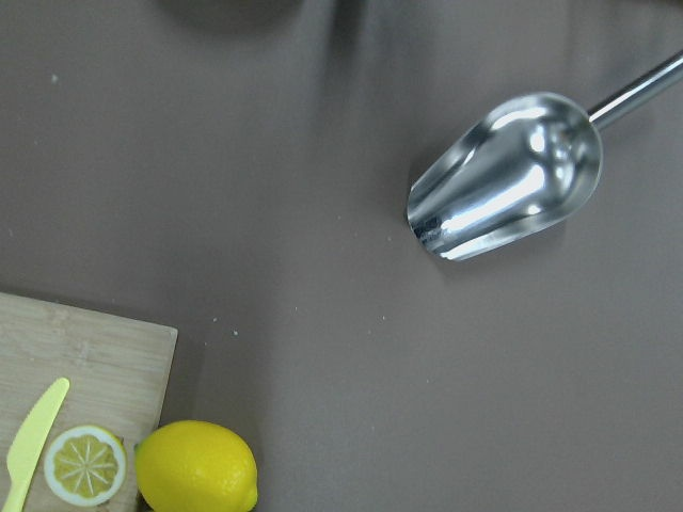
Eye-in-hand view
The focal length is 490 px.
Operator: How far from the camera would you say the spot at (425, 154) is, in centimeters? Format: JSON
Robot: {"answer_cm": 40.2}
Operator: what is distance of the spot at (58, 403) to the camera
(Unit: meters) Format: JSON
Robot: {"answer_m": 0.361}
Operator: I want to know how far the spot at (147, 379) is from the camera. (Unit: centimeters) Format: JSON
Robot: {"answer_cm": 37.1}
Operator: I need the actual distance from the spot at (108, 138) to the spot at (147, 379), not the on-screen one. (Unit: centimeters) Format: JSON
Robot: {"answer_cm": 19.1}
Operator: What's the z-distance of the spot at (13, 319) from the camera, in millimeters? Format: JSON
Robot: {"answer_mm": 368}
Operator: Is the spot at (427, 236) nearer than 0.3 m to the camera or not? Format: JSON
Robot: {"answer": false}
